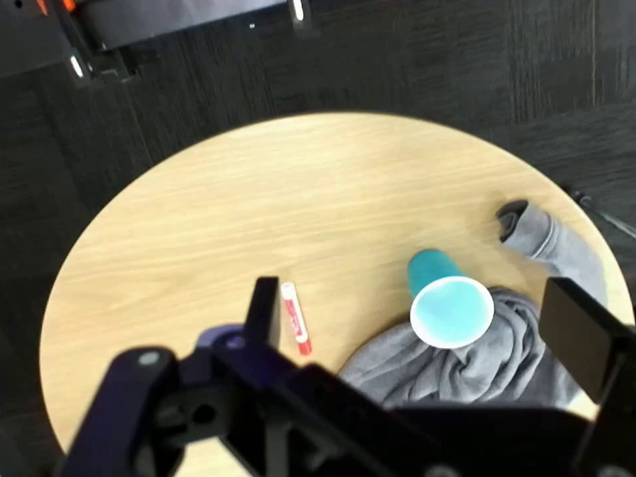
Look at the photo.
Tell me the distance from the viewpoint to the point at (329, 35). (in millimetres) 1210
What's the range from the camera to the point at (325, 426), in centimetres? 8.2
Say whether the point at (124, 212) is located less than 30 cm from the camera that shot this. no
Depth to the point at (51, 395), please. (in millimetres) 736
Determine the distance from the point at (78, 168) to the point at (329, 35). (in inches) 30.0
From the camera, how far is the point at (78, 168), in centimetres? 133.1
